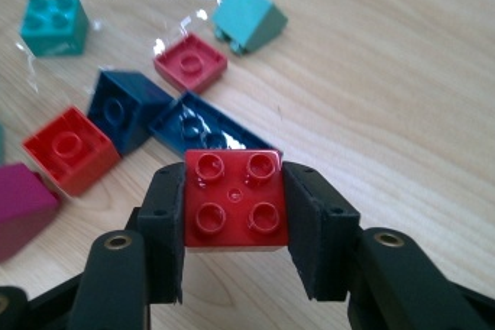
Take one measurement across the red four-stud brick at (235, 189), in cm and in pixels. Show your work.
Real size ≈ 3.2 cm
Edges: (235, 149), (235, 246)
Size in pixels = 246 - 149 = 97 px
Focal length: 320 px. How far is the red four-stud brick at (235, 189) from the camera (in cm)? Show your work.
Distance = focal length * real size / size in pixels = 320 * 3.2 / 97 = 10.6 cm
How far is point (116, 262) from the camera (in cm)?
6.2
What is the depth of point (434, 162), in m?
0.169
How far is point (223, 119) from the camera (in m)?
0.165
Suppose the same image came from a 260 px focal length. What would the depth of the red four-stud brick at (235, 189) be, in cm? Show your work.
Distance = focal length * real size / size in pixels = 260 * 3.2 / 97 = 8.6 cm
